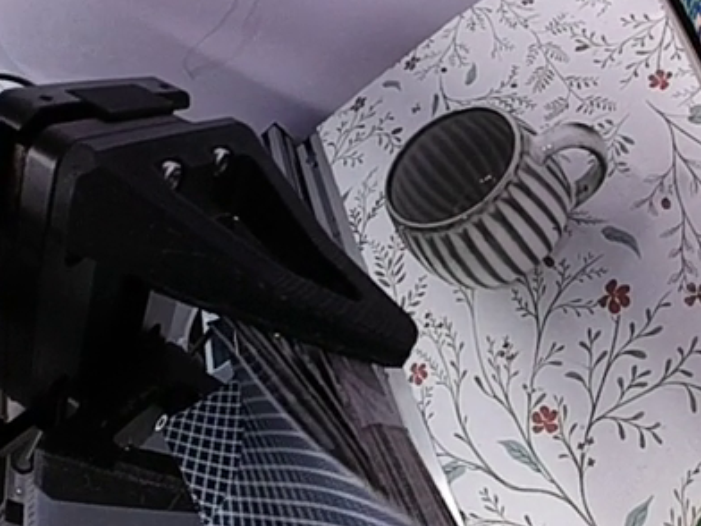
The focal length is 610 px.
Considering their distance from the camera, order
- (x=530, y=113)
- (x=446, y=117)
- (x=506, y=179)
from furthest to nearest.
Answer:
1. (x=530, y=113)
2. (x=446, y=117)
3. (x=506, y=179)

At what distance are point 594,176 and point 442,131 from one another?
3.66 inches

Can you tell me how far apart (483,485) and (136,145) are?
258 mm

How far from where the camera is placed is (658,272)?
29.6cm

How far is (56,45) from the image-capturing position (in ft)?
1.809

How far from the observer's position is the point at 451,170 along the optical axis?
34.8 cm

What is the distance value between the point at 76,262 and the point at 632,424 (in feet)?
0.832

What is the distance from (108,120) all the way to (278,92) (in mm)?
527

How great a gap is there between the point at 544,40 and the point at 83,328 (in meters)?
0.423

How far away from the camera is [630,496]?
249 millimetres

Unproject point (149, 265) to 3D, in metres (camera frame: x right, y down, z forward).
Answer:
(-0.039, 0.000, 0.115)

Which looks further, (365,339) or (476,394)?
(476,394)

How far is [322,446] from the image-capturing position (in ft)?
0.356

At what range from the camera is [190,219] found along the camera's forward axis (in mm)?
115

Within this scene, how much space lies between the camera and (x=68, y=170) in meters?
0.108

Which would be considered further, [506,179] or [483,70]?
[483,70]

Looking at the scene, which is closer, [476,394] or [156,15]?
[476,394]

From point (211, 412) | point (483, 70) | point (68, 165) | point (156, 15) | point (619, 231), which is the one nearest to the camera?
point (68, 165)

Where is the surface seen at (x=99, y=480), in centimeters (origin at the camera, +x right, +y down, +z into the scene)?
(-6.5, 5.3, 13.8)

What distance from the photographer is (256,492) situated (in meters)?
0.116

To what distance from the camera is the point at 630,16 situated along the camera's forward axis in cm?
40.3

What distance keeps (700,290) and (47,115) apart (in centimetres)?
29.3

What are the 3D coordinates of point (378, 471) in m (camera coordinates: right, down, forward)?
(0.004, 0.036, 0.101)
